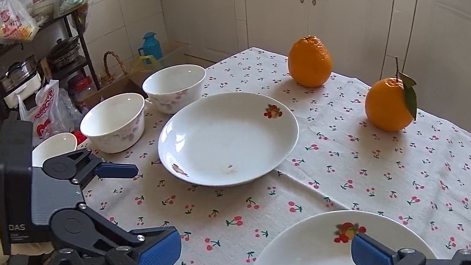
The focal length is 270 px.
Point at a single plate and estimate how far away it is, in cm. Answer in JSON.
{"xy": [226, 138], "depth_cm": 37.1}
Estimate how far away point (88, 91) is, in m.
1.221
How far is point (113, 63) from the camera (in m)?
1.479
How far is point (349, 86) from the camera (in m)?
0.461
